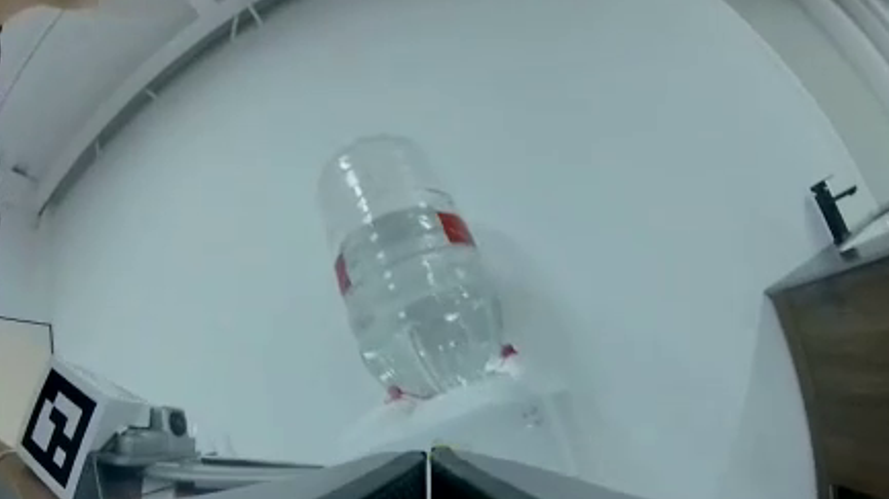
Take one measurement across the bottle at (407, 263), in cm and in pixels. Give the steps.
Real size ≈ 21.8 cm
Edge pixels: (339, 288), (472, 240)
Size in the image = √((472 − 339)² + (288 − 240)²) = 141 px
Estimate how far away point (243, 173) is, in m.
0.918
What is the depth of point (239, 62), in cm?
107.9
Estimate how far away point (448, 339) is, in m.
0.414
